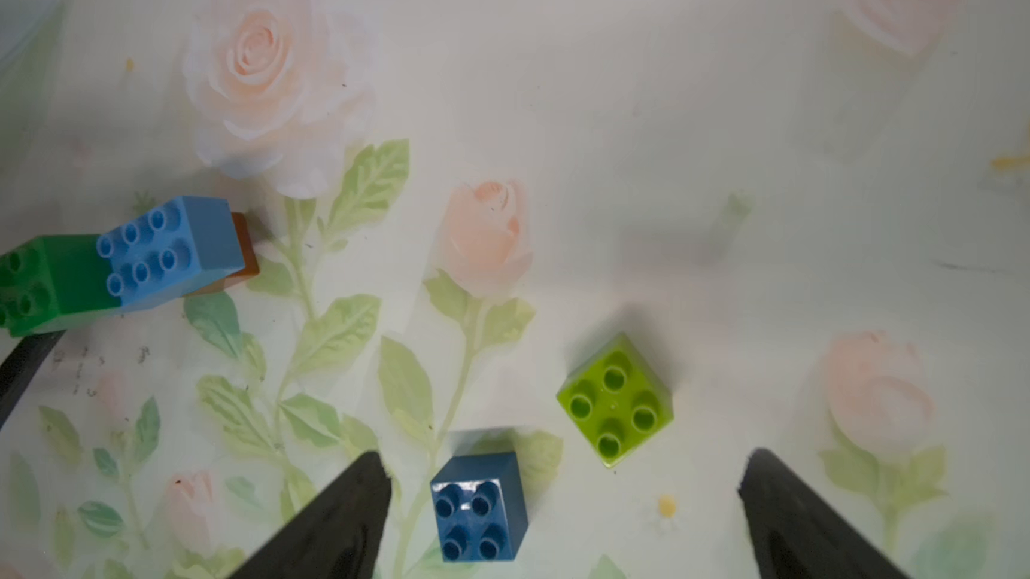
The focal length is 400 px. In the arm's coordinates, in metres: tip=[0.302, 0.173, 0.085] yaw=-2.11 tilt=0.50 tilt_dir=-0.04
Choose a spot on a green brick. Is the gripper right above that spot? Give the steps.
Green brick: at (612, 395)
Going straight down, the gripper lands at: (606, 375)
Offset right in the image ~ 0.002 m
Offset up in the image ~ -0.007 m
Image right, in the arm's axes = (cos(yaw), sin(yaw)) = (cos(-2.11), sin(-2.11)) = (-0.513, -0.858)
Image up, in the arm's axes = (-sin(yaw), cos(yaw)) = (0.858, -0.513)
Move = offset right * image right + offset up * image up = 0.002 * (-0.513, -0.858) + (-0.007) * (0.858, -0.513) = (-0.007, 0.002) m
New position = tip + move = (0.302, 0.173) + (-0.007, 0.002) = (0.295, 0.175) m
Length of the move = sqrt((-0.007)**2 + 0.002**2) = 0.007 m
Lined up (within 0.02 m)? 0.007 < 0.02, so yes
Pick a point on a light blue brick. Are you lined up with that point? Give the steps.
Light blue brick: at (173, 251)
Going straight down, the gripper lands at: (606, 375)
Offset right in the image ~ -0.181 m
Offset up in the image ~ 0.041 m
Image right, in the arm's axes = (cos(yaw), sin(yaw)) = (cos(-2.11), sin(-2.11)) = (-0.513, -0.858)
Image up, in the arm's axes = (-sin(yaw), cos(yaw)) = (0.858, -0.513)
Move = offset right * image right + offset up * image up = -0.181 * (-0.513, -0.858) + 0.041 * (0.858, -0.513) = (0.128, 0.134) m
New position = tip + move = (0.302, 0.173) + (0.128, 0.134) = (0.430, 0.307) m
Length of the move = sqrt(0.128**2 + 0.134**2) = 0.185 m
Lined up (within 0.02 m)? 0.185 >= 0.02, so no
